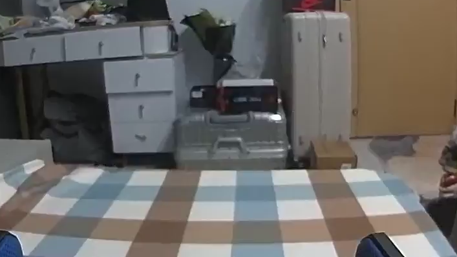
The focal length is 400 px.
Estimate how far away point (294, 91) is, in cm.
175.4
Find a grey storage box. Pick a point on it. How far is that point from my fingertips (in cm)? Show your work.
Where the fingertips would meet: at (194, 229), depth ~ 12.9 cm
Grey storage box: at (211, 140), depth ~ 165.0 cm
Ahead = object depth - fingertip depth = 165.0 - 12.9 = 152.1 cm
Right of the fingertips ~ 8.2 cm
Down from the fingertips ~ 5.3 cm
Distance = sqrt(ahead**2 + right**2 + down**2) = sqrt(152.1**2 + 8.2**2 + 5.3**2) = 152.4 cm
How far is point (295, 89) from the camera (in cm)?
175.1
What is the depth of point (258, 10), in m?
2.190
